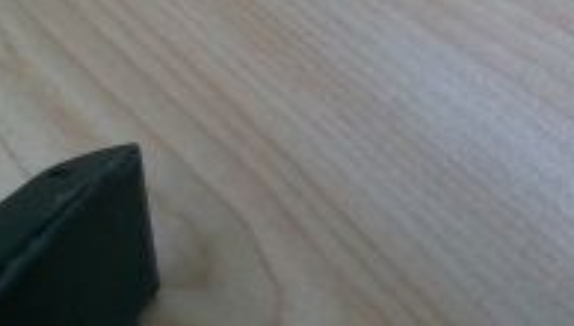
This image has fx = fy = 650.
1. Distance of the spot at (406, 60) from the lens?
111 millimetres.
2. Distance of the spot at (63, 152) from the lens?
115 millimetres.
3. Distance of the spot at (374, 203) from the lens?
102 millimetres.
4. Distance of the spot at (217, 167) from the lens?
109 millimetres.
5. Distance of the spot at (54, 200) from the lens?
73 millimetres.
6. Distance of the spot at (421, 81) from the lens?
109 millimetres.
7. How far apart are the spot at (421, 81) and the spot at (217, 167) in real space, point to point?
37 millimetres.
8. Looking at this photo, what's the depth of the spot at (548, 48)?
107 millimetres.
